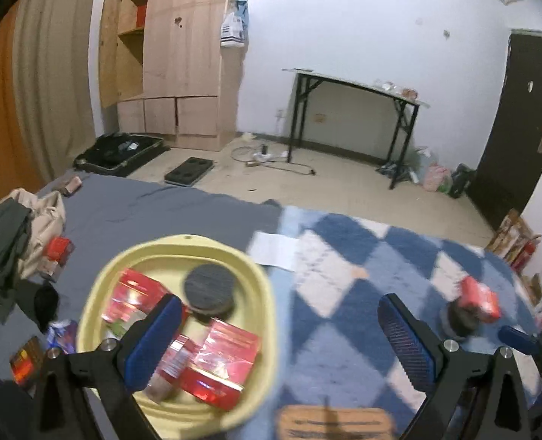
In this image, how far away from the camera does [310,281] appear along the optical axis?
0.335m

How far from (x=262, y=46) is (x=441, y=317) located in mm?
2127

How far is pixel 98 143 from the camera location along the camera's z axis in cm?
151.6

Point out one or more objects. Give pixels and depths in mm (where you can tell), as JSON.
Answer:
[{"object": "blue-and-white checked blanket", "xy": [337, 237], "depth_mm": 404}, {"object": "black table", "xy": [354, 86], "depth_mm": 1288}, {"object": "yellow basin", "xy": [103, 282], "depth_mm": 260}, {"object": "orange label", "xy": [334, 430]}, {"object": "dark door", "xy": [515, 131]}, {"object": "red box", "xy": [480, 298]}]

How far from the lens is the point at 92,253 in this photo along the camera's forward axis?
32.1 centimetres

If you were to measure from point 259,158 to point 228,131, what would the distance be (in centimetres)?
44.7

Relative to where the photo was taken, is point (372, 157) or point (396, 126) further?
point (372, 157)

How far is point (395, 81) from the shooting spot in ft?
4.908

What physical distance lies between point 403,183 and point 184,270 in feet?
6.447

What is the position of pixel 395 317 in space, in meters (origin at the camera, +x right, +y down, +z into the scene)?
(0.054, 0.042, 0.084)

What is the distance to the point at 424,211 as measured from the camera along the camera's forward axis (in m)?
1.467

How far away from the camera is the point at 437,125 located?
159.1cm

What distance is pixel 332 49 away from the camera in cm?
147.9

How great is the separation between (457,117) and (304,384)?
7.823 feet

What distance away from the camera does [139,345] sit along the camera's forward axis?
0.064m

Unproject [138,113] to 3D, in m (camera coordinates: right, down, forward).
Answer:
(-1.178, -0.958, 1.655)

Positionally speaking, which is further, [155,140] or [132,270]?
[155,140]
